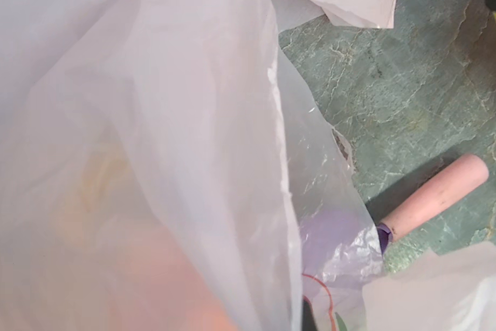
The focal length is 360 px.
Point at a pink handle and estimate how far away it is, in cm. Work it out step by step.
Pixel: (463, 175)
Opposite edges: (389, 228), (483, 161)
Size in the image = √((483 - 389)² + (228 - 161)²) = 115 px
Actual size ≈ 9.4 cm
Depth = focal length × actual size / size in the image = 360 × 9.4 / 115 = 29.4 cm
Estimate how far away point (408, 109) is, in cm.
31.7
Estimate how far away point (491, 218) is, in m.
0.310
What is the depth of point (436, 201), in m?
0.279
